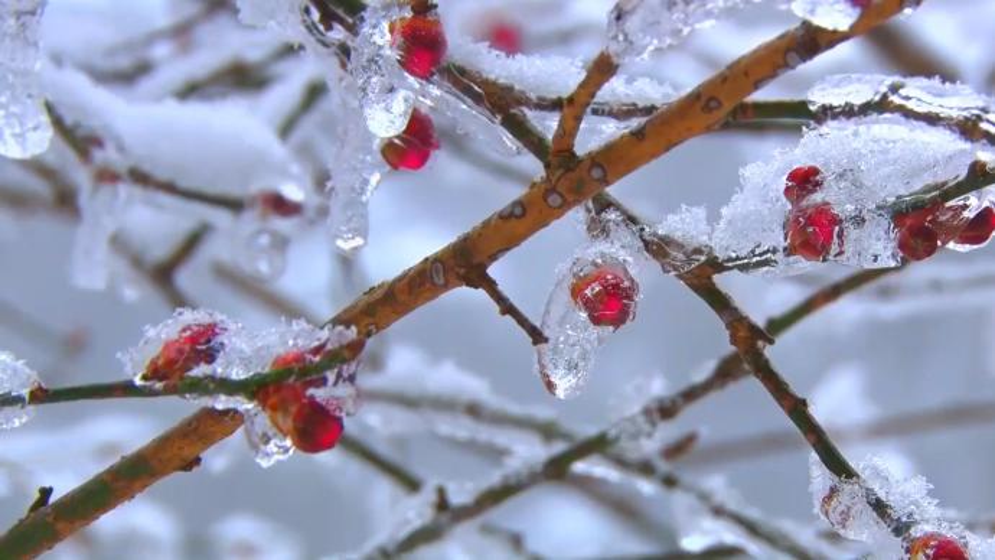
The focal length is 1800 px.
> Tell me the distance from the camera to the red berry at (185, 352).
20.5 cm
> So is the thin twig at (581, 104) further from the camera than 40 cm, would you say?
No
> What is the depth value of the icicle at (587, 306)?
20.5 cm
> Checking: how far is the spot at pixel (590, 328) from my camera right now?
20.8 cm
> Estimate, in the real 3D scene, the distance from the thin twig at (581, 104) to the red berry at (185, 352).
5.4 cm
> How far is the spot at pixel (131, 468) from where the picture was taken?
20.9 cm
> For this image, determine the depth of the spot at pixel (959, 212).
20.4 cm
